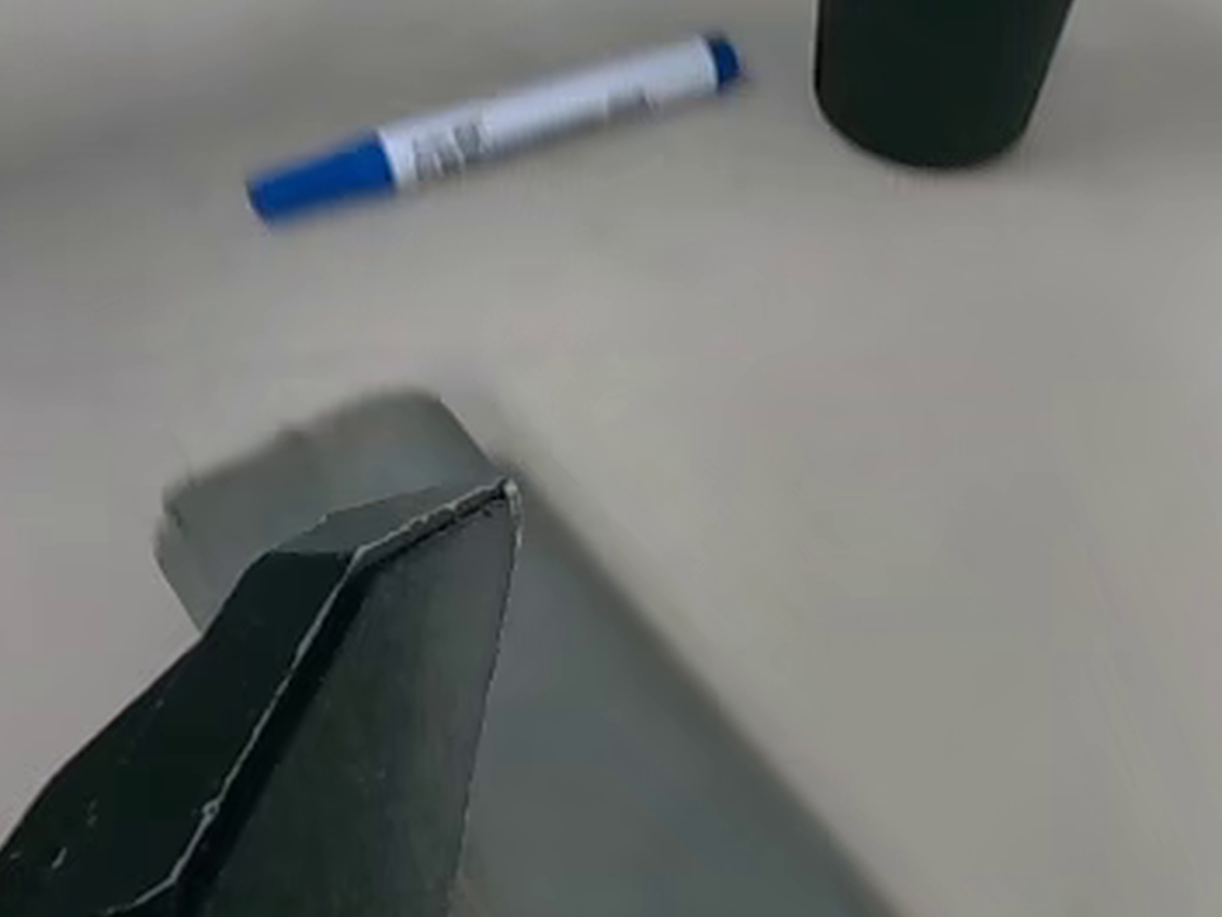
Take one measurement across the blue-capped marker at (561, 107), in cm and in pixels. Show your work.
Real span ≈ 12.6 cm
Edges: (251, 203), (732, 55)
Span in the image = √((732 − 251)² + (203 − 55)²) = 503 px
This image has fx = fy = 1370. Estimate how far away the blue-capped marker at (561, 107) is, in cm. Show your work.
Depth = focal length × real span / span in the image = 1370 × 12.6 / 503 = 34.3 cm
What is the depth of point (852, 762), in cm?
24.6
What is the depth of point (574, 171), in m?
0.34
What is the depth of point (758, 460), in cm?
28.7
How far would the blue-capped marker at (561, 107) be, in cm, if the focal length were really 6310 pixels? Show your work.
Depth = focal length × real span / span in the image = 6310 × 12.6 / 503 = 158.1 cm
